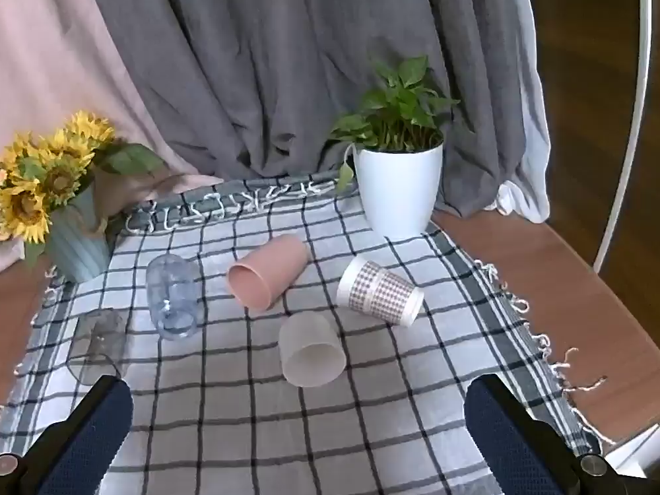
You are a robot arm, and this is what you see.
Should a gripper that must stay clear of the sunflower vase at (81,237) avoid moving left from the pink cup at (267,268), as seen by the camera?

Yes.

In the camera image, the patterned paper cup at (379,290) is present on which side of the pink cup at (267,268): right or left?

Right.

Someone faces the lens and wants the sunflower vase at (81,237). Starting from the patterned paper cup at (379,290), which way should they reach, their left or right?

Right.

